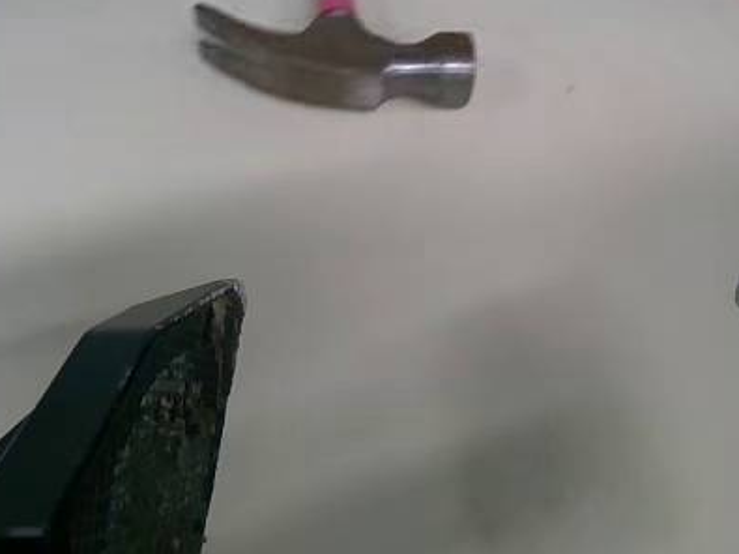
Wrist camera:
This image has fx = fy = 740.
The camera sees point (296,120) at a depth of 20.2 cm.
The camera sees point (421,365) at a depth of 15.0 cm.
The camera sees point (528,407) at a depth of 14.5 cm.
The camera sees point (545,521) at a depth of 13.2 cm.
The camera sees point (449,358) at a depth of 15.1 cm.
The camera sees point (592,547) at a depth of 12.8 cm.
